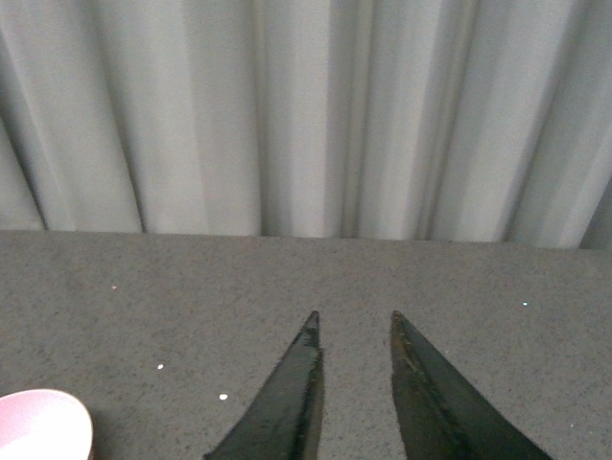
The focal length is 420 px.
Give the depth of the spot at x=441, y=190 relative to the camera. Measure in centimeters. Looks like 62.7 cm.
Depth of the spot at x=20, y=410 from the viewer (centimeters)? 34.0 cm, roughly.
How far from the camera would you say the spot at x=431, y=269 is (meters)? Its depth is about 0.570 m.
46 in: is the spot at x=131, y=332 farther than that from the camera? No
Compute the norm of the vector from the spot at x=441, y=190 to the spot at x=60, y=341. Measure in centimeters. About 53.4 cm, straight-line.
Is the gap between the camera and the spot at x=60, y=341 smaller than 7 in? No
